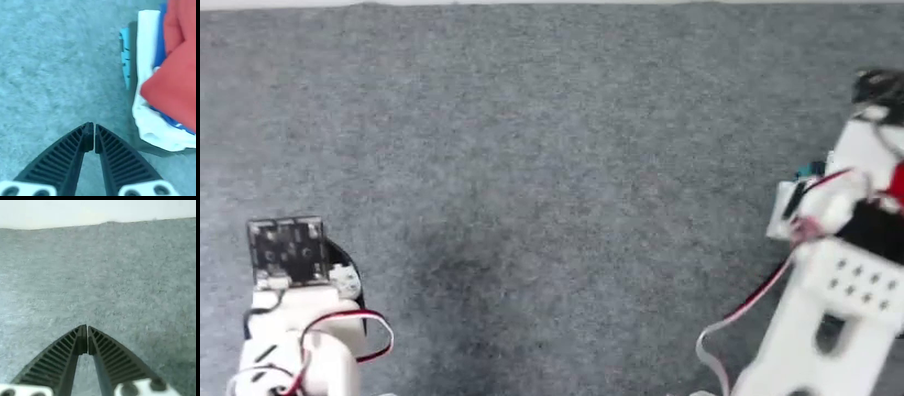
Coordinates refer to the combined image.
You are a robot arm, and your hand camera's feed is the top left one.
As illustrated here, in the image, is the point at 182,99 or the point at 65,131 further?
the point at 65,131

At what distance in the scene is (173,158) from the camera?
0.835ft

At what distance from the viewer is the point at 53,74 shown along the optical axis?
260 mm

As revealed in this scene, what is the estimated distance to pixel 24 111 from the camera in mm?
256

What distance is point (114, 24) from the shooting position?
0.268m

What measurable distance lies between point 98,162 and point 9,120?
0.132 metres

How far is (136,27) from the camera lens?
0.240 m

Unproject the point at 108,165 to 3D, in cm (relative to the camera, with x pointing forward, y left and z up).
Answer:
(9.2, -0.5, -3.4)

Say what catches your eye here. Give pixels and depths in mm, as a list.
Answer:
- pale teal shirt (125, 57): 254 mm
- white shirt (152, 122): 199 mm

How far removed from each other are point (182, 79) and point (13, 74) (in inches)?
8.47

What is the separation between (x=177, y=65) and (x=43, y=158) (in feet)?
0.479

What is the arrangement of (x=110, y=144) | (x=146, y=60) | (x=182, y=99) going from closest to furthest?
1. (x=110, y=144)
2. (x=182, y=99)
3. (x=146, y=60)

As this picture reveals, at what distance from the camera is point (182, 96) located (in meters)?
0.173

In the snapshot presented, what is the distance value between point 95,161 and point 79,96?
91mm

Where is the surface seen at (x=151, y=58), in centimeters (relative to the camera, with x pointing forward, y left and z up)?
(22.8, -6.7, 5.0)

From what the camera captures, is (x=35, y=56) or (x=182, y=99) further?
(x=35, y=56)

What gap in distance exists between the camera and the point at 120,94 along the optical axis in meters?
0.260

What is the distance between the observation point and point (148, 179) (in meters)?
0.082
